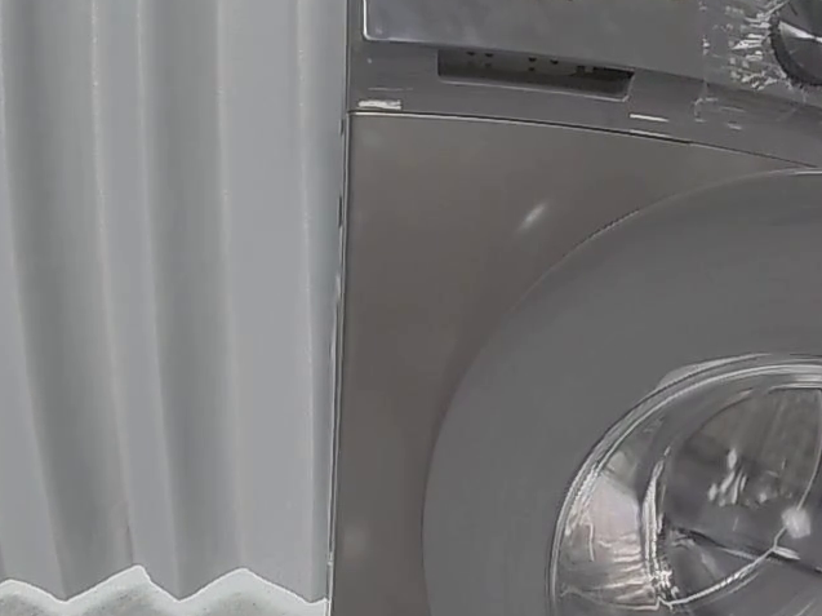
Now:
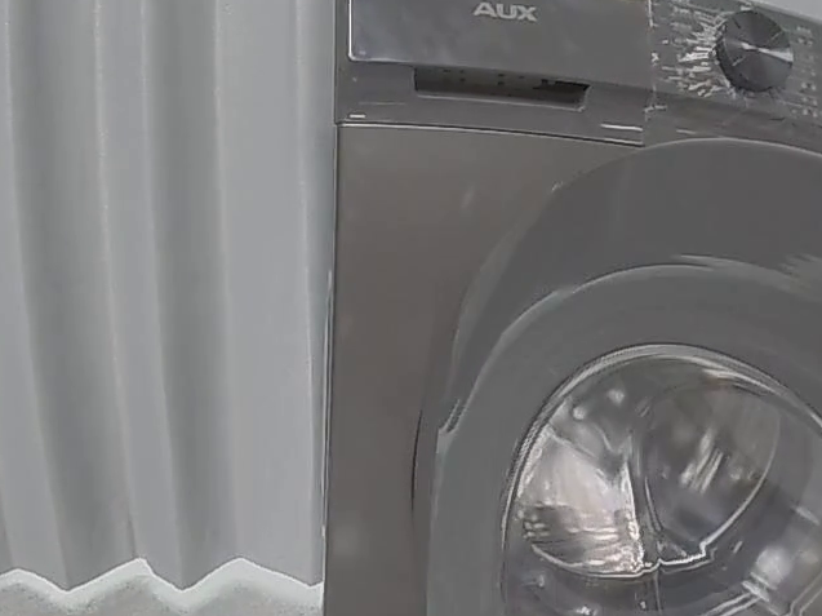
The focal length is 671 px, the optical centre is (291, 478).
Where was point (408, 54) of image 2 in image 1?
[430, 34]
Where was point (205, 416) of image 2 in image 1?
[204, 426]
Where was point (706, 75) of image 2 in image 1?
[760, 65]
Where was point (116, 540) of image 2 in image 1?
[114, 549]
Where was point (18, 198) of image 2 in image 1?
[7, 196]
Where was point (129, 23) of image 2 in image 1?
[124, 11]
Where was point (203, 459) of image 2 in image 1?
[202, 470]
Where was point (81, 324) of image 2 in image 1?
[74, 329]
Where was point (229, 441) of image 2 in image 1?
[229, 451]
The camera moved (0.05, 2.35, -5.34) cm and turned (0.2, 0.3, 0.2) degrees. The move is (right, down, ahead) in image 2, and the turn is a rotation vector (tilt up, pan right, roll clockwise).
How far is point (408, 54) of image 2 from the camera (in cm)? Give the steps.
In image 1: (430, 34)
Lens distortion: too large to triangulate
Estimated depth: about 39.8 cm
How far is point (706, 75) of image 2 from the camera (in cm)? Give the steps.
In image 1: (760, 65)
Lens distortion: too large to triangulate
Estimated depth: about 38.6 cm
